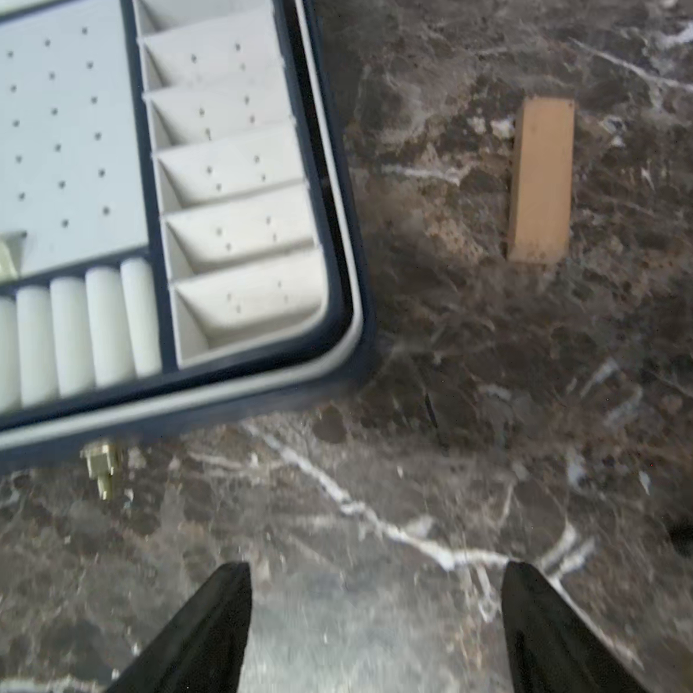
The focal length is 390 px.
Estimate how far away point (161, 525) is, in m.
0.184
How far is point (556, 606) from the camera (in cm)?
7.5
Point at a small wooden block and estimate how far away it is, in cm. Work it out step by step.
Position in the image: (536, 233)
Opposite edges: (536, 262), (549, 99)
Size in pixels = sqrt((549 - 536)^2 + (262 - 99)^2) = 164 px
Real size: about 7.6 cm
Distance from the camera = focal length * real size / size in pixels = 390 * 7.6 / 164 = 18.1 cm
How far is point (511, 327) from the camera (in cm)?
18.9
